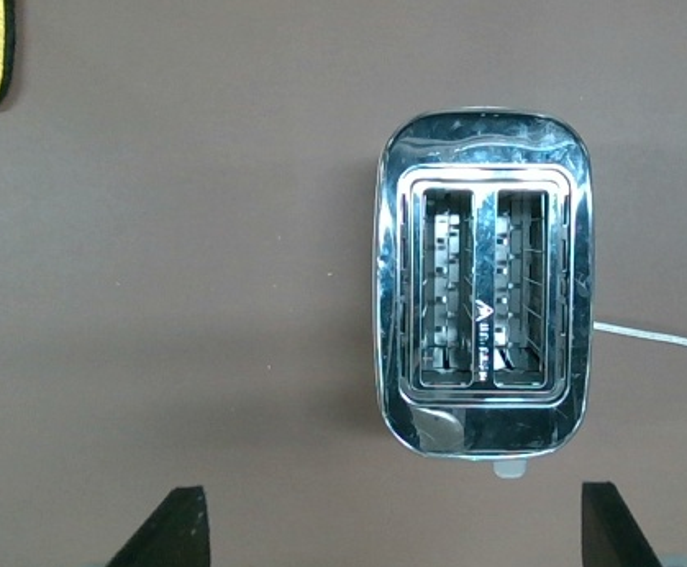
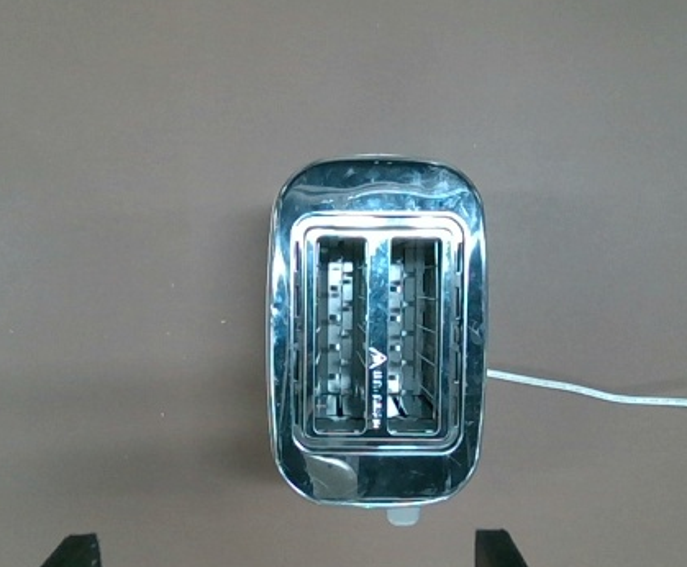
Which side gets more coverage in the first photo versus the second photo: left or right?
Left.

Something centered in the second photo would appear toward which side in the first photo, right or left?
Right.

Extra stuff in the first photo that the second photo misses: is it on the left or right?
Left.

